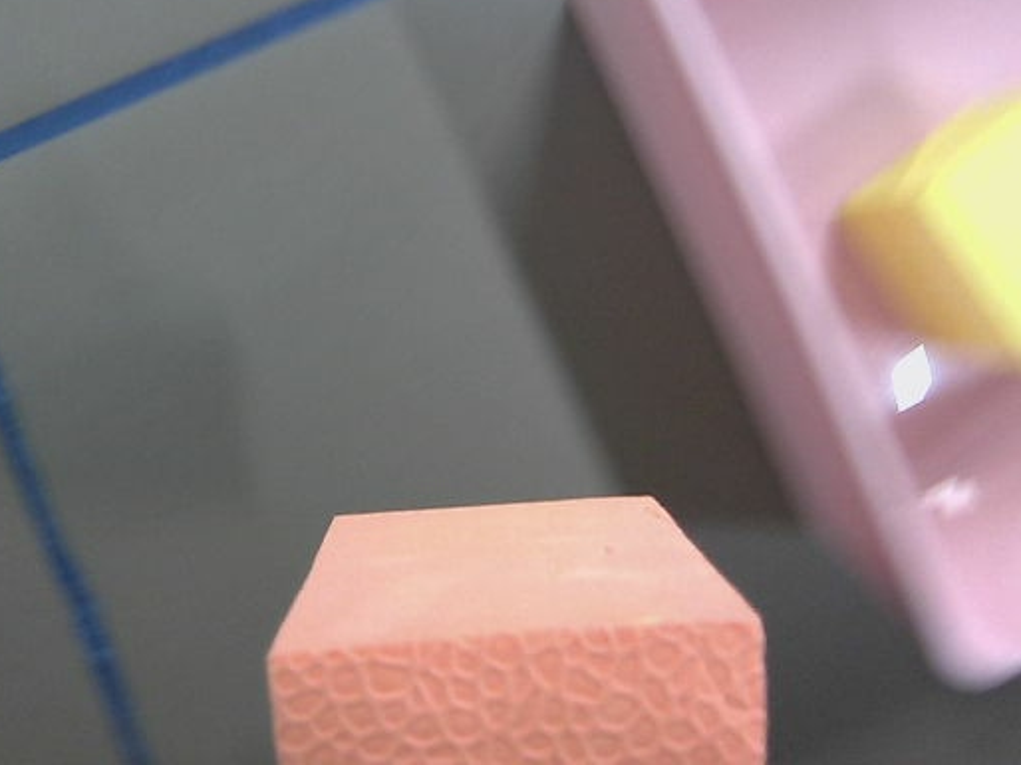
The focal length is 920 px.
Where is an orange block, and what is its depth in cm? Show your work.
Pixel: (565, 630)
Edges: (281, 630), (761, 630)
Apparent size = 761 - 281 = 480 px
Physical size ≈ 6.0 cm
Distance from the camera = focal length × physical size / apparent size = 920 × 6.0 / 480 = 11.5 cm
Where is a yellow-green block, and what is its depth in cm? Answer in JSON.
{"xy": [968, 233], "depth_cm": 27.5}
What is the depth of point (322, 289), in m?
0.33
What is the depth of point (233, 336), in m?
0.33
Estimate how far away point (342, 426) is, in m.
0.33
